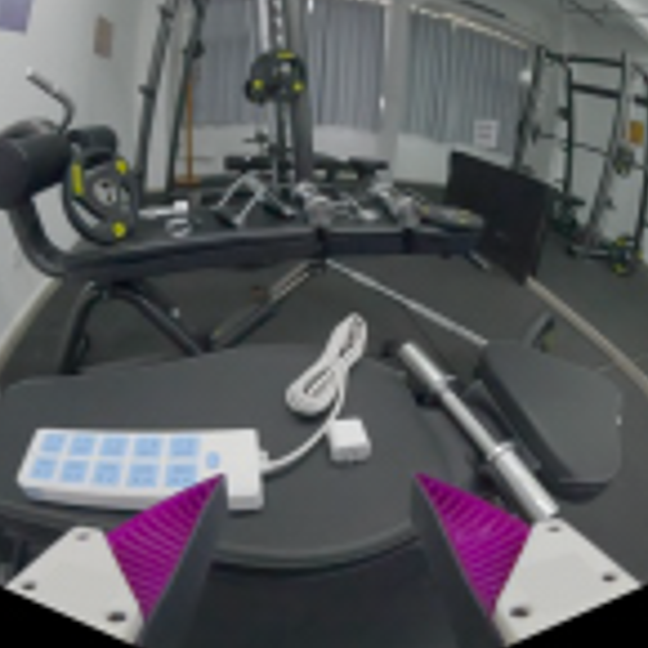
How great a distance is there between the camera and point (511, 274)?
7.836 ft

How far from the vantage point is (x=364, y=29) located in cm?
357.9

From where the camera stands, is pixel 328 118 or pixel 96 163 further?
pixel 328 118

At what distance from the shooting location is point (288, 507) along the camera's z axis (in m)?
0.384

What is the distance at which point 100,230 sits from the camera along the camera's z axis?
31.69 inches

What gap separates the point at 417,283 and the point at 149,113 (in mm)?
1844

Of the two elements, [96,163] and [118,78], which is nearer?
[96,163]

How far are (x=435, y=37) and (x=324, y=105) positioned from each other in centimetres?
173.0

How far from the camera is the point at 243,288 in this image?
193.5 cm

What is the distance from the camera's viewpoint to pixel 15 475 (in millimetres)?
350

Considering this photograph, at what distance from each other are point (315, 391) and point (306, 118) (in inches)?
78.51

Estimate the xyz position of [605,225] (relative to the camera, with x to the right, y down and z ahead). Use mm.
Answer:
(3271, -1167, 3555)

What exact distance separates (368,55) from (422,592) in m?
4.864

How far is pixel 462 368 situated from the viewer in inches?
59.90

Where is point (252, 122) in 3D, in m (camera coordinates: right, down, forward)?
(-0.802, -2.277, 3.956)

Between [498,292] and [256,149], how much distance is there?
10.535 ft

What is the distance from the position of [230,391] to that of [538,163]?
208.21 inches

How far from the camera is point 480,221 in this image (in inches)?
40.44

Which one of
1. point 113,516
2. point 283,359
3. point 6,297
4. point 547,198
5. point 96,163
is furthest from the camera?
point 547,198

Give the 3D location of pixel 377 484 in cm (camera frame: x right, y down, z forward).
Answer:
(6.2, 18.4, 41.9)

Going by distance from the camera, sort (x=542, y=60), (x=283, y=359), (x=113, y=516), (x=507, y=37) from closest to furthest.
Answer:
(x=113, y=516)
(x=283, y=359)
(x=542, y=60)
(x=507, y=37)

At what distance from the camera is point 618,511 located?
89.8 cm

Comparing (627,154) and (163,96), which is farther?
(163,96)
